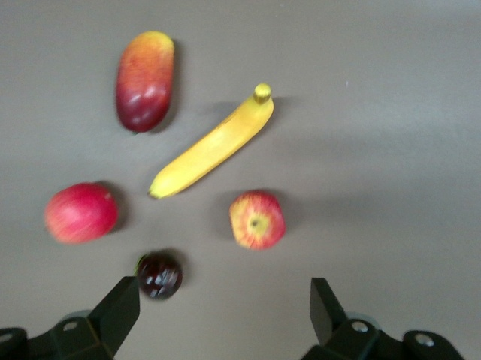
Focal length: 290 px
To get the dark plum out of the picture by the shortest sideways route, do I slide it right or left? -> left
Viewing the camera frame through a mirror by mistake, on which side of the gripper would the dark plum seem to be, right or left? -> right
